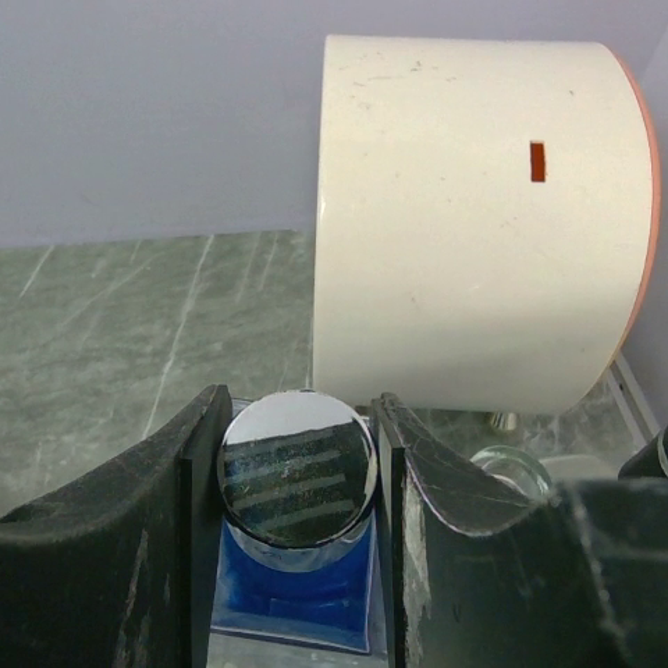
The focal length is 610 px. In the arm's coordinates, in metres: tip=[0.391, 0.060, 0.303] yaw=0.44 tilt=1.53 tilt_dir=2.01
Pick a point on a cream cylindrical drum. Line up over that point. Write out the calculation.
Cream cylindrical drum: pixel (491, 180)
Going straight down, the gripper lands at: (295, 646)
Gap right in the picture ≈ 0.087 m
Gap up in the picture ≈ 0.164 m
Picture right, in the arm's axes = (cos(yaw), sin(yaw)) = (cos(0.44), sin(0.44)) = (0.905, 0.426)
Picture up, in the arm's axes = (-sin(yaw), cos(yaw)) = (-0.426, 0.905)
Move = gap right × picture right + gap up × picture up = 0.087 × (0.905, 0.426) + 0.164 × (-0.426, 0.905) = (0.009, 0.185) m
New position = tip + move = (0.391, 0.060) + (0.009, 0.185) = (0.400, 0.245) m
Distance to move = √(0.009² + 0.185²) = 0.185 m
Already lined up (within 0.02 m)? 0.185 ≥ 0.02, so no
